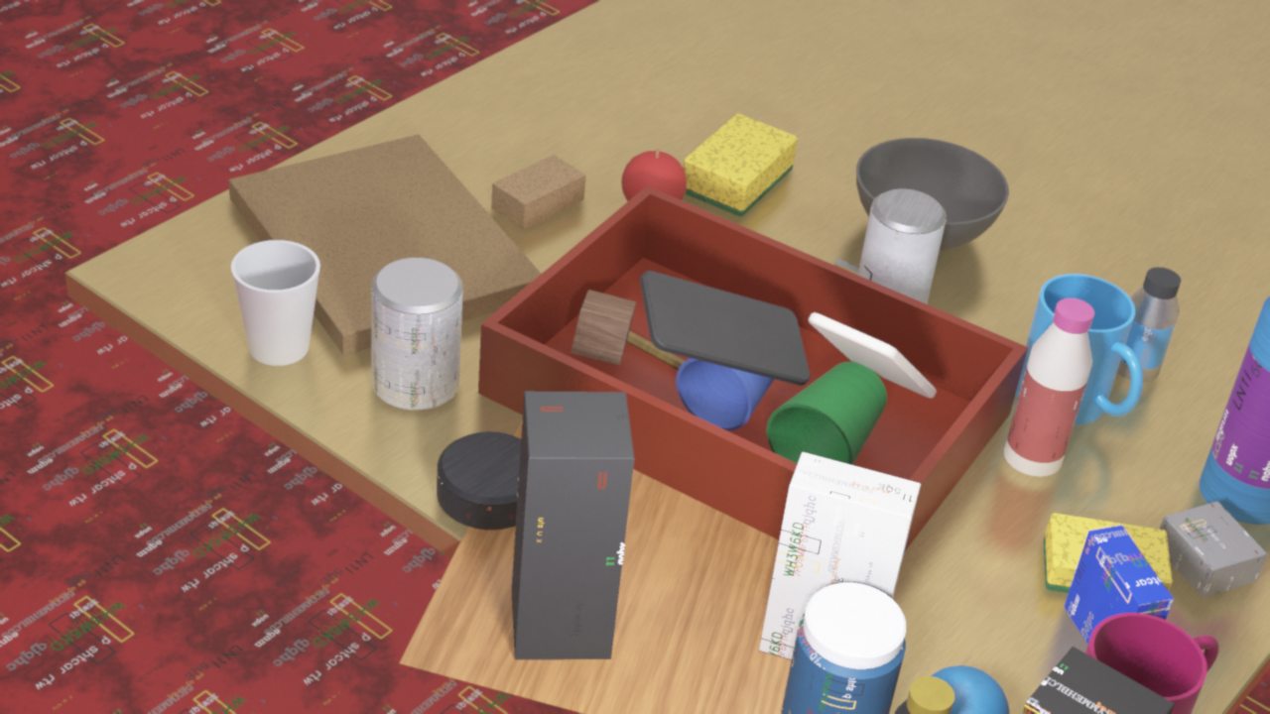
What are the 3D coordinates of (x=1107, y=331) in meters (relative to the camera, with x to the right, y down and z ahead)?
(0.394, -0.021, 1.617)

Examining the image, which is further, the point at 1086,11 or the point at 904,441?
the point at 1086,11

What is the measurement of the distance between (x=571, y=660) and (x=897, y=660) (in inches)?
9.75

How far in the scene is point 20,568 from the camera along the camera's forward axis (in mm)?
2492

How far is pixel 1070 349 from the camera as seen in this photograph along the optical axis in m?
1.549

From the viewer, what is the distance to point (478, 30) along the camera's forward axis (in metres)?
3.651

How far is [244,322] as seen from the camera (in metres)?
1.634

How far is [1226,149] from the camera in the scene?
81.04 inches

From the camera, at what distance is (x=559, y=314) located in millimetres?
1700

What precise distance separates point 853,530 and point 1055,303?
440 millimetres

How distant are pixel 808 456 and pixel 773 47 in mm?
886

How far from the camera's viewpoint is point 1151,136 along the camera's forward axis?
6.777 ft

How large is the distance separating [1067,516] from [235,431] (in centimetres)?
149.0

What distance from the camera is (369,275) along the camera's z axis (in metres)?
1.722

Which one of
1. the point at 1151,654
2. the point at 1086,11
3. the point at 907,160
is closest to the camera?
the point at 1151,654

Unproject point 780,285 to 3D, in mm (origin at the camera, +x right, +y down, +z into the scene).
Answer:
(130, -64, 1738)

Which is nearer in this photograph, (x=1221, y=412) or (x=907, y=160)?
(x=1221, y=412)

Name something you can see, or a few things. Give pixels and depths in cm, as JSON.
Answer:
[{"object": "box", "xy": [571, 524], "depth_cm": 133.3}, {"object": "cup", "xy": [838, 402], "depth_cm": 155.7}]
